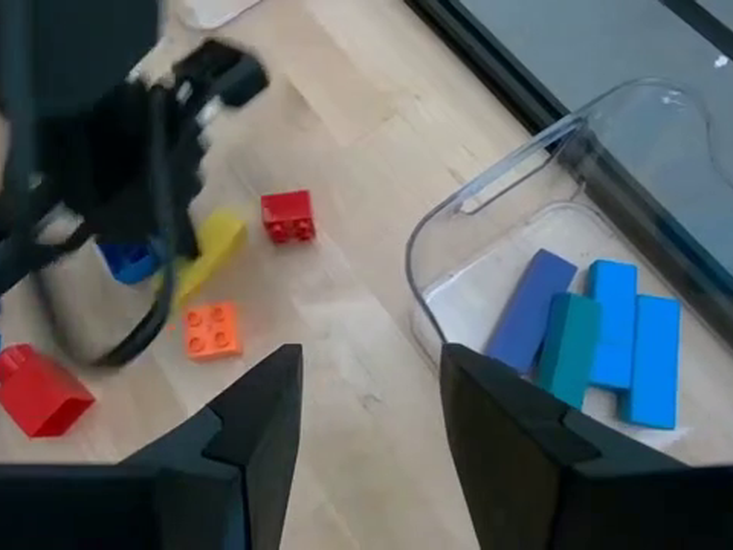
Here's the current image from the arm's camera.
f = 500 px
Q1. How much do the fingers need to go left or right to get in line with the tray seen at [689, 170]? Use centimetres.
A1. right 22.5 centimetres

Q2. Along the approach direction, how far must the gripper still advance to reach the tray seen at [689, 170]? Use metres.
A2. 0.227 metres

